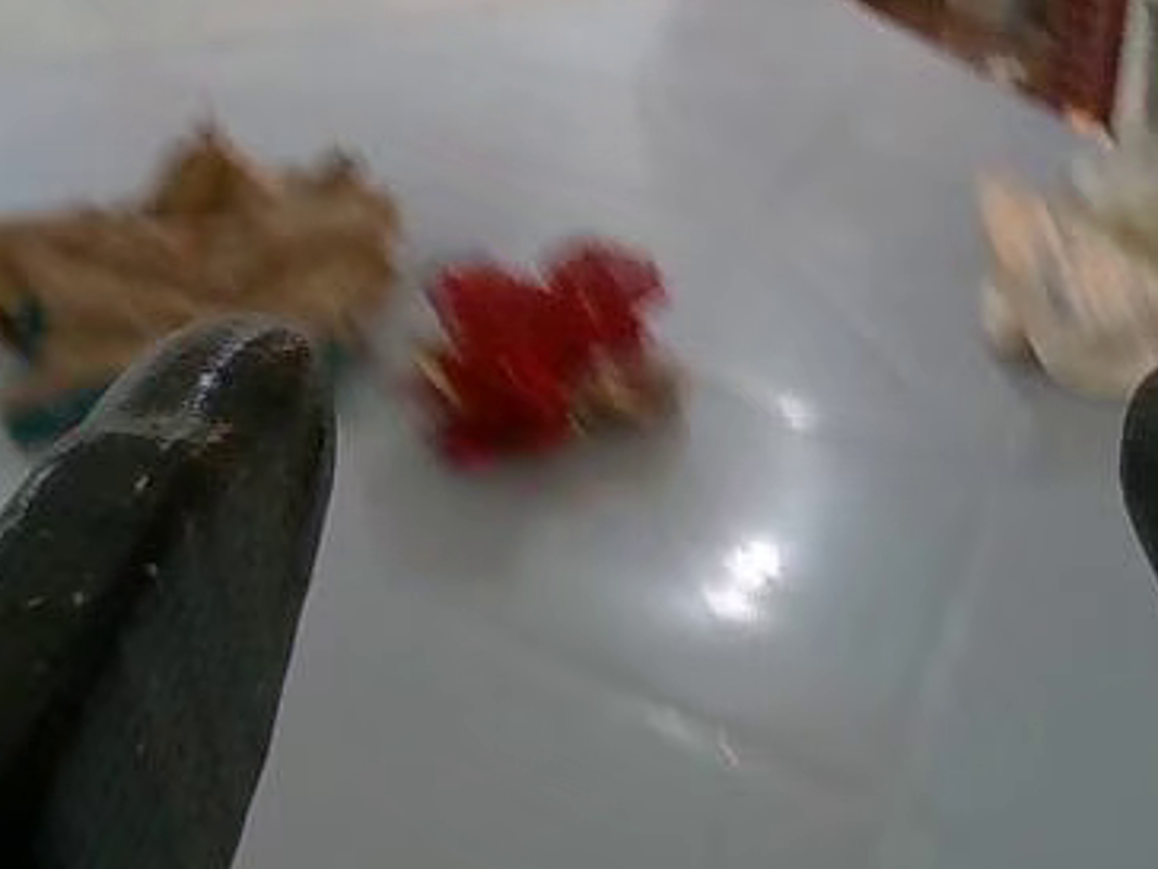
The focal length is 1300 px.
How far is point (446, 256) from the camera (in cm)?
46.7
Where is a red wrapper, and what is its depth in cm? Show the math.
Position in the image: (539, 345)
Edge pixels: (415, 375), (650, 333)
Size in the image = sqrt((650 - 415)**2 + (375 - 333)**2) = 239 px
Real size ~ 6.6 cm
Depth = focal length * real size / size in the image = 1300 * 6.6 / 239 = 35.9 cm
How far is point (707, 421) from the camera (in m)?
0.354
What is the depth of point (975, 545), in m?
0.299
